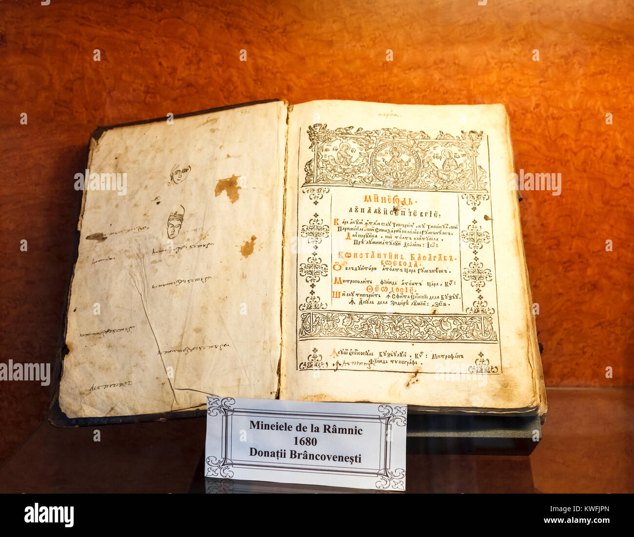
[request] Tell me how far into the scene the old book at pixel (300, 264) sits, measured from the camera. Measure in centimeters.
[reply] 74.2 cm
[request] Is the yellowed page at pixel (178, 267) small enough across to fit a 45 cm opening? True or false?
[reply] true
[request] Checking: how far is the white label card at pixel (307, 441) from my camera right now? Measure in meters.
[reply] 0.671 m
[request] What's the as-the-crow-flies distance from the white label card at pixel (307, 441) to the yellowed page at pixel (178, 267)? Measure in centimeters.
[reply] 20.4 cm
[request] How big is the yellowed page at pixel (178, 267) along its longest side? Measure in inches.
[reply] 11.4 in
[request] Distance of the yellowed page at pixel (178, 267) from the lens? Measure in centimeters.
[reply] 76.1 cm
